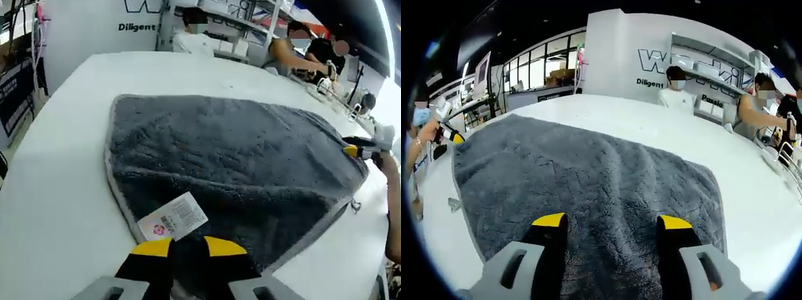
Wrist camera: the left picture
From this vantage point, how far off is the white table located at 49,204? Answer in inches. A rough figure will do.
4 in.
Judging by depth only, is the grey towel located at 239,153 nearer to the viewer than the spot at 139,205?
No.
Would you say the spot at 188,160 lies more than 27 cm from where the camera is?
No.
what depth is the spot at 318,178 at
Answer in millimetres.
220 mm.
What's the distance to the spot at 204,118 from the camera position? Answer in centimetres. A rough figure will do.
27 cm.
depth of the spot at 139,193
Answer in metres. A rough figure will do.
0.14 m.
